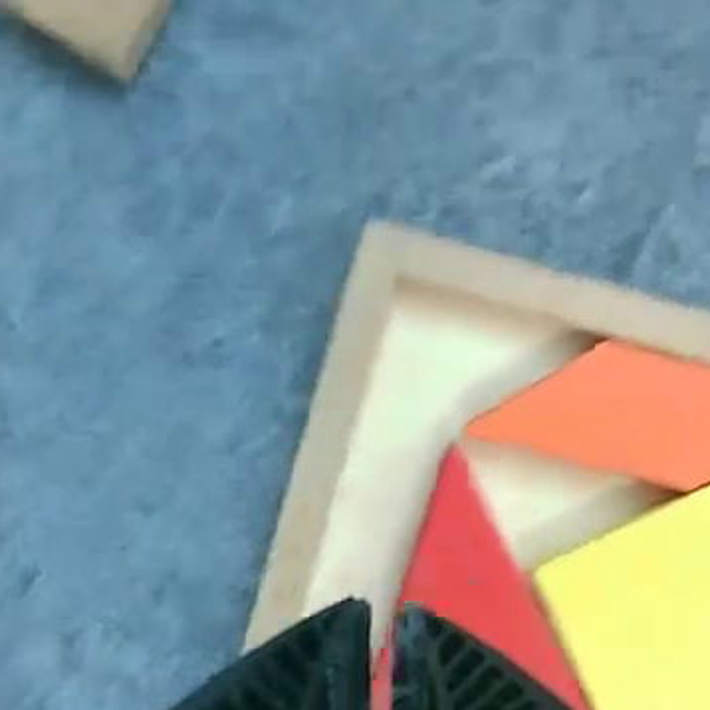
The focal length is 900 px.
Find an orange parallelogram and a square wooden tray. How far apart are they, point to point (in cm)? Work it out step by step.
Orange parallelogram: pixel (653, 407), depth ≈ 19.3 cm
Square wooden tray: pixel (623, 302), depth ≈ 19.5 cm
Difference across the image ≈ 2.4 cm
Depth difference = 19.5 − 19.3 = 0.2 cm
Total distance = √(difference across the image² + depth difference²) = √(2.4² + 0.2²) = 2.4 cm
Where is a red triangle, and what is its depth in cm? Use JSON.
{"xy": [474, 580], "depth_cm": 19.5}
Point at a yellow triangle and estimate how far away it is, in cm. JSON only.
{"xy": [703, 617], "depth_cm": 19.3}
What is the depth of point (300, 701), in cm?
10.5
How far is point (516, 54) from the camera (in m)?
0.20
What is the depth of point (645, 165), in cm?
19.8
